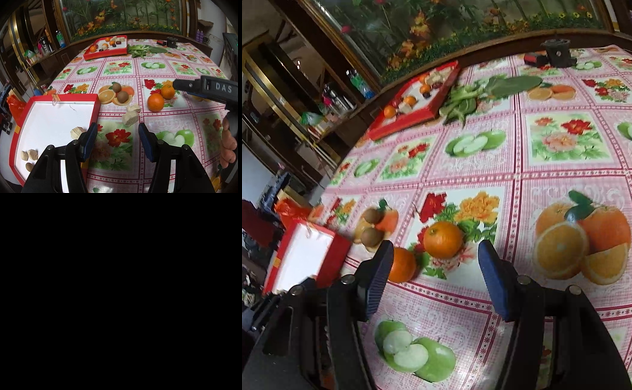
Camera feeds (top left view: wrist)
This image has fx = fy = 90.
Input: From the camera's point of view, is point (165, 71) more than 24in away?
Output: No
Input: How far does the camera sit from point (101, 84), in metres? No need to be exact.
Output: 0.25
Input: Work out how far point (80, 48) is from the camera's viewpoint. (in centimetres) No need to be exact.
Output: 111
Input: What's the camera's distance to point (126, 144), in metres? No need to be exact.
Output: 0.14
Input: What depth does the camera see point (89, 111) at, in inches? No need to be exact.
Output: 7
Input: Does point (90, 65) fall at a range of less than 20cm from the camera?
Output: No
